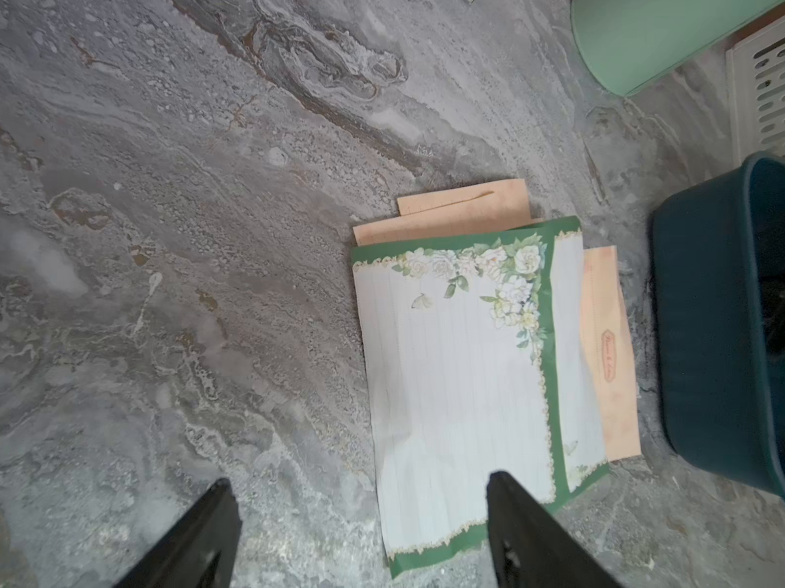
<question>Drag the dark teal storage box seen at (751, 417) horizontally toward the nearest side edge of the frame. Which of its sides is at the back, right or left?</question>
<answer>left</answer>
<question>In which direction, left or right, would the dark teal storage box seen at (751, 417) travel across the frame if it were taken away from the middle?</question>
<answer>right</answer>
